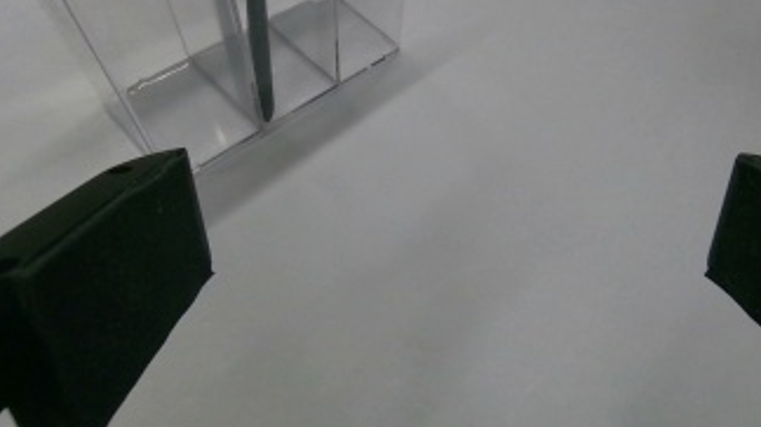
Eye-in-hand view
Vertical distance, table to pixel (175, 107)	3.7 cm.
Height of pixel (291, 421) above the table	0.0 cm.
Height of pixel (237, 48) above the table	4.9 cm.
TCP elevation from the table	8.8 cm.
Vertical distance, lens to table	17.7 cm.
